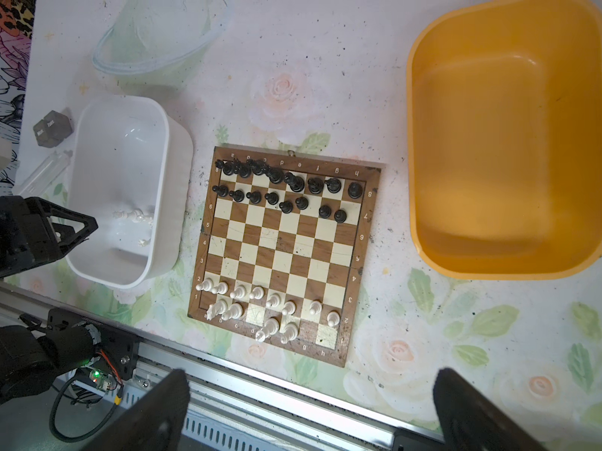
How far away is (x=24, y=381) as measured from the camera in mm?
321

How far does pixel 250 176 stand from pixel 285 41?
189 mm

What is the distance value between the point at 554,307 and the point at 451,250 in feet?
0.39

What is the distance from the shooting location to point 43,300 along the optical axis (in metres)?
0.50

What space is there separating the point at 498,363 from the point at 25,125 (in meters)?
0.87

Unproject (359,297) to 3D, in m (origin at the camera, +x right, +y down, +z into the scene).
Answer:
(0.077, 0.090, 0.325)

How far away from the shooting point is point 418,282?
12.00 inches

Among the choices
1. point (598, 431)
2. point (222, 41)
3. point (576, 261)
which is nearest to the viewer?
point (576, 261)

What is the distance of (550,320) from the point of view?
264mm

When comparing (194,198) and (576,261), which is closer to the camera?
(576,261)

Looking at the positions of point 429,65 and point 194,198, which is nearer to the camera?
point 429,65

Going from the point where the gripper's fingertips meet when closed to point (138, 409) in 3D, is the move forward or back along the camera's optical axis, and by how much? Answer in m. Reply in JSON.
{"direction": "back", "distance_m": 0.019}

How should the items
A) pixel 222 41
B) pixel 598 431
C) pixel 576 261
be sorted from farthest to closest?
pixel 222 41, pixel 598 431, pixel 576 261

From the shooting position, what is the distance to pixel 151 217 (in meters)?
0.42

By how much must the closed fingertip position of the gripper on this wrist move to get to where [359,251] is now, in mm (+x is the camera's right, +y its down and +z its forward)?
(71, -24, 221)

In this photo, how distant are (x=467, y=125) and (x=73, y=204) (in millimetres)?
550

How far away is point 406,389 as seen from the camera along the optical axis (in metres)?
0.30

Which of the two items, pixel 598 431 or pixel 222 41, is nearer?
pixel 598 431

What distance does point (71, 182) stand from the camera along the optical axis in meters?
0.39

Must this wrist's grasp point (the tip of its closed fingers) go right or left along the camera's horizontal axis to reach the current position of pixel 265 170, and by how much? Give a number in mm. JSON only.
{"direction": "left", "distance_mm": 51}

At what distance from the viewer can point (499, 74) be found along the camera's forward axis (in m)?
0.29

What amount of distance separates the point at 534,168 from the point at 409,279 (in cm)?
17.8

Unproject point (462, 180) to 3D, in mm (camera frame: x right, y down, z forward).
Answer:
(193, -49, 294)

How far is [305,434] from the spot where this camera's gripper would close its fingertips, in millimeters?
330

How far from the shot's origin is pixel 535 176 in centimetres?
27.4

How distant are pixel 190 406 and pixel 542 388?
471mm

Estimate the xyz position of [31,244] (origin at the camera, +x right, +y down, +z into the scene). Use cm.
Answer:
(-26.5, 1.7, 26.0)
